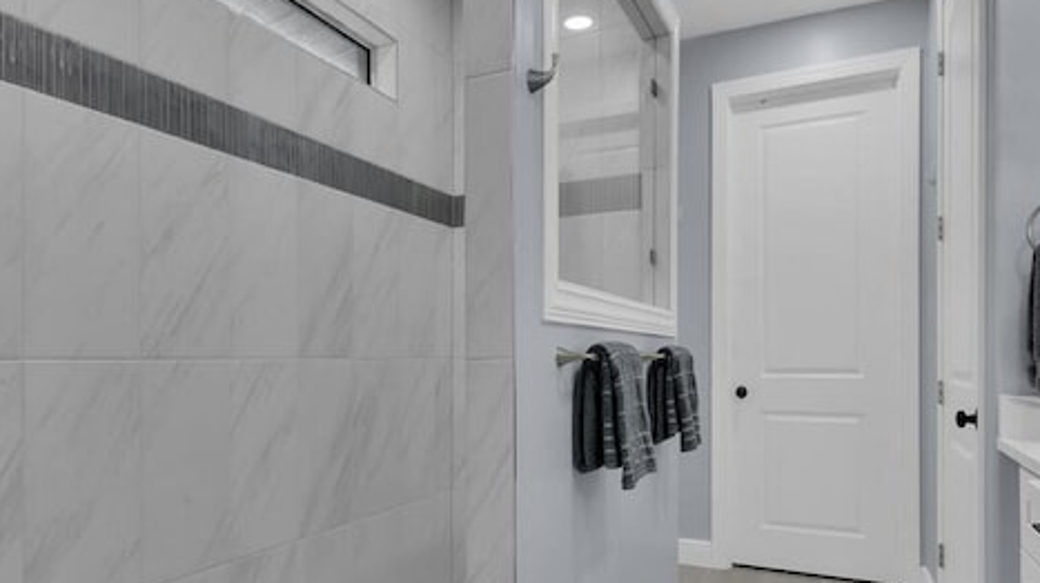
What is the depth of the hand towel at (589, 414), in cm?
178.7
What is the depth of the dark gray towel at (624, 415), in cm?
178.9
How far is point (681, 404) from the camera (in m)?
2.441
